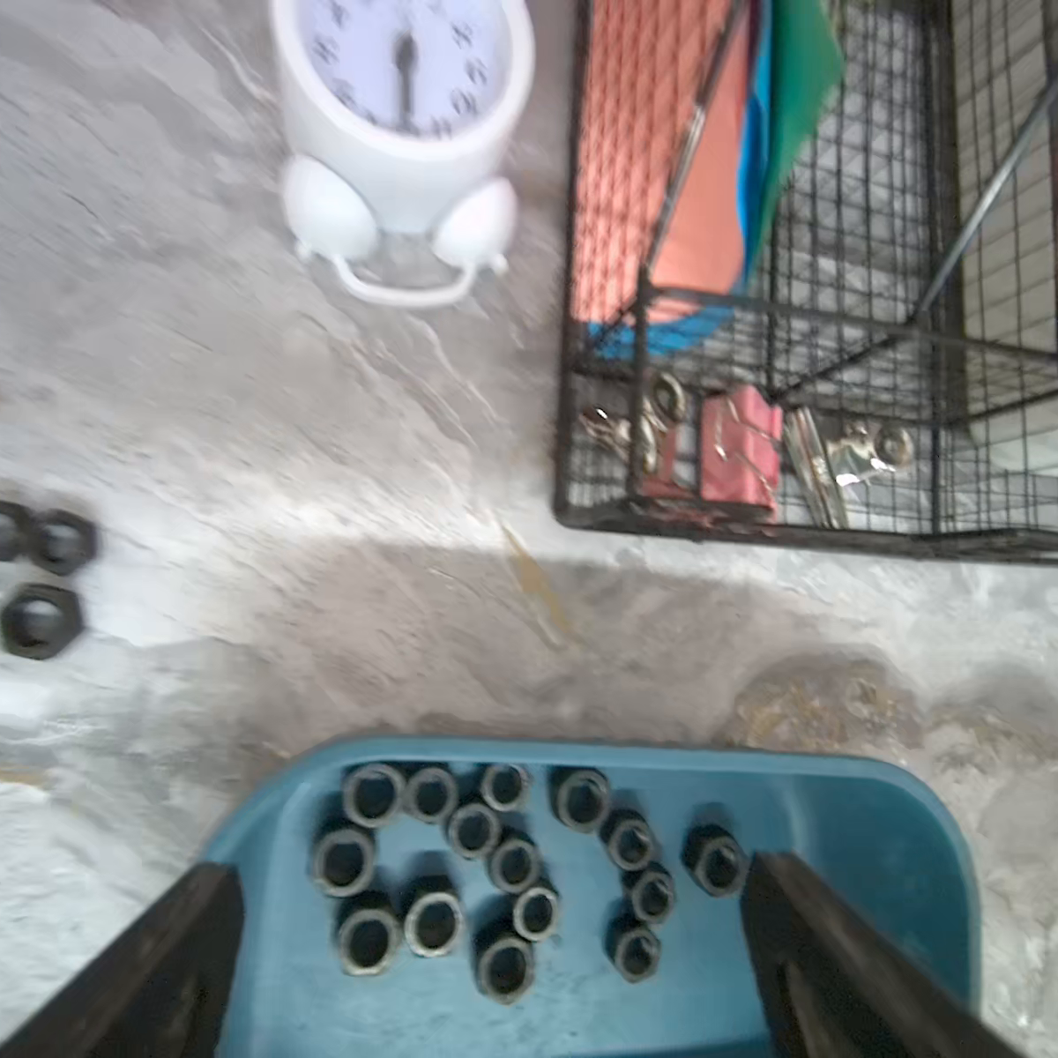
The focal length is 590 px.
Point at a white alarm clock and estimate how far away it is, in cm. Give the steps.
Pixel: (406, 78)
Edge pixels: (293, 153), (502, 153)
Apparent size = 502 - 293 = 209 px
Physical size ≈ 7.2 cm
Distance = focal length * physical size / apparent size = 590 * 7.2 / 209 = 20.3 cm
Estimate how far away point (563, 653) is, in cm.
23.1
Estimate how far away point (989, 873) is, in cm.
26.8
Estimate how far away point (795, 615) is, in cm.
25.3
